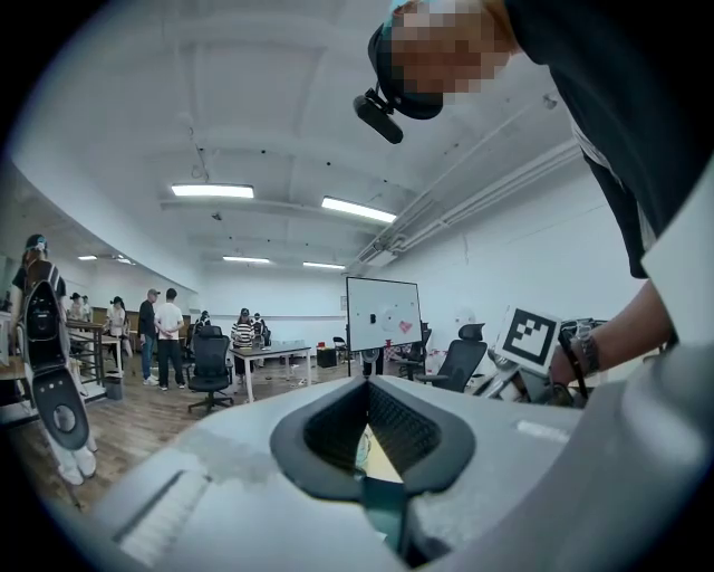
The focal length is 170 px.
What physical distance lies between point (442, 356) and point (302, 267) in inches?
182.75

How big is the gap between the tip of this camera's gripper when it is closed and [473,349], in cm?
154.1

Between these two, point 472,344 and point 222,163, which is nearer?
point 472,344

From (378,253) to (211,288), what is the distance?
504.7cm

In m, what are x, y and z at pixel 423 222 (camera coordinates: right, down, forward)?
(1.356, -1.455, 3.375)

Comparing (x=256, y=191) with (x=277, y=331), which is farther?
(x=277, y=331)

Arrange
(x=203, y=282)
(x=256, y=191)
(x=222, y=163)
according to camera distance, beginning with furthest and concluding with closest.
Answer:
(x=203, y=282) → (x=256, y=191) → (x=222, y=163)

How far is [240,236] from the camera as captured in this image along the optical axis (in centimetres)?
364.0

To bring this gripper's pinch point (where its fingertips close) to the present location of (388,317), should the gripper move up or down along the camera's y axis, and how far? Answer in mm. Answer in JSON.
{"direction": "down", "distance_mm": 303}

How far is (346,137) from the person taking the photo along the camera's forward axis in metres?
1.912

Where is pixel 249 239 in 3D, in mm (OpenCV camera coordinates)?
(-2920, -1326, 3856)

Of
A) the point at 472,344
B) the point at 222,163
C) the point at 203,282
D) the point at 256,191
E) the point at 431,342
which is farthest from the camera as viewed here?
the point at 203,282

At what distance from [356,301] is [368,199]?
88.41 inches

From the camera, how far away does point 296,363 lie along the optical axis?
443.2 cm

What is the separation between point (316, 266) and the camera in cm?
513.2

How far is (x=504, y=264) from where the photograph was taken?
2.047 metres

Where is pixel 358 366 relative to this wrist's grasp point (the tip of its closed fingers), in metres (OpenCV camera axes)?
(-0.058, 1.893, 3.926)

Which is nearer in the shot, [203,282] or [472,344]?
[472,344]

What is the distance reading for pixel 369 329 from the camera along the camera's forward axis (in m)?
1.961

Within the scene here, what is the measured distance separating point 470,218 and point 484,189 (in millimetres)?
828

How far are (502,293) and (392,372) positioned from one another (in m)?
2.639

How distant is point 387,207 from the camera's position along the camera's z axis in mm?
3322

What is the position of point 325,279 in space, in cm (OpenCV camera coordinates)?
(-120.4, -34.7, 563.7)

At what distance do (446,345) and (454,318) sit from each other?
0.540 metres

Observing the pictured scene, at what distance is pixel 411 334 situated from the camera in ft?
7.361

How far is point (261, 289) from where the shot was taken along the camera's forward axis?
15.718 feet

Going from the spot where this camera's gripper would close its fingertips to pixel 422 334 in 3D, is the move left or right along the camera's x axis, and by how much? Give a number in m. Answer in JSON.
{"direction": "right", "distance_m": 0.895}
